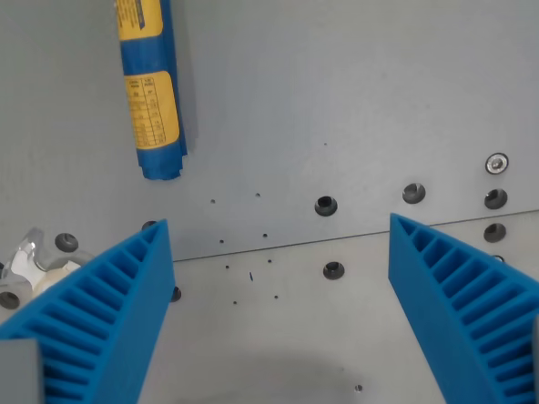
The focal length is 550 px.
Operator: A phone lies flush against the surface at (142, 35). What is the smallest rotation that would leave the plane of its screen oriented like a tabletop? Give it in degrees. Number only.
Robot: 8
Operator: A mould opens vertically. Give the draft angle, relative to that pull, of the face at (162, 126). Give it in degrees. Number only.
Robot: 54
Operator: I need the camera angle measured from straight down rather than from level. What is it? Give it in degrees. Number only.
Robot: 24
